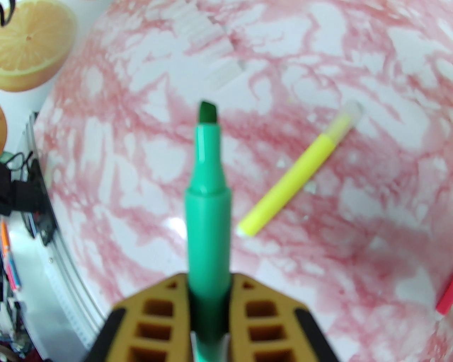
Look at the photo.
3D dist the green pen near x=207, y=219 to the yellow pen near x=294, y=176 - 11.2 cm
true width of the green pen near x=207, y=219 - 1.3 cm
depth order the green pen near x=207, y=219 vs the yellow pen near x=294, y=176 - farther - the yellow pen
